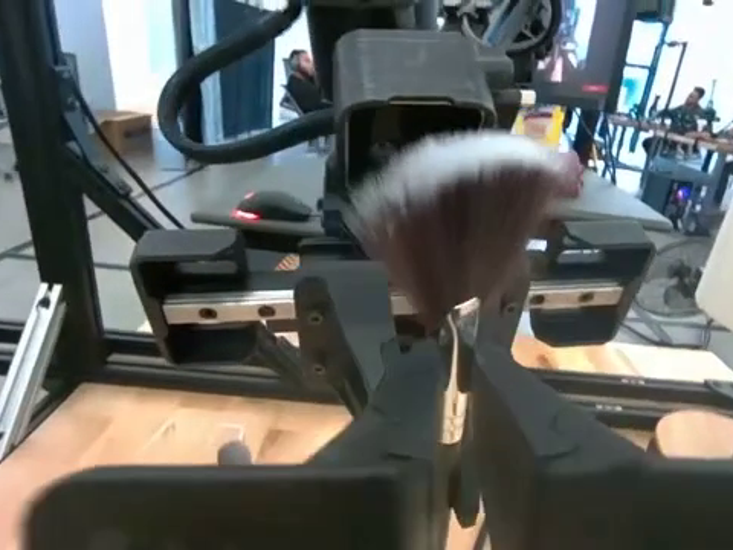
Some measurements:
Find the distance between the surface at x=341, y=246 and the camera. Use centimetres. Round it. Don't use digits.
Eighteen centimetres.
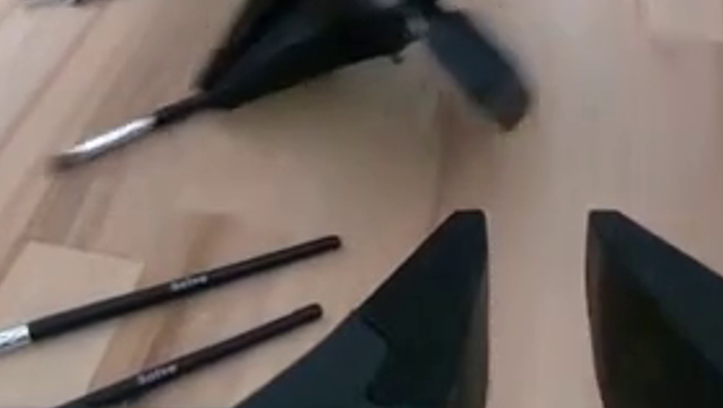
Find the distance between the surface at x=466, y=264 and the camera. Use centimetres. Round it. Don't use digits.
Nine centimetres.
